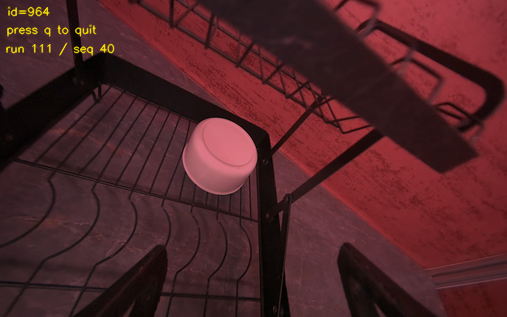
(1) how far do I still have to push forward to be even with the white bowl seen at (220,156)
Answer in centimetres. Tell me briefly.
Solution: Something like 14.7 cm.
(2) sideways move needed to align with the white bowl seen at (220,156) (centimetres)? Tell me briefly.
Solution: Something like 3.7 cm to the left.
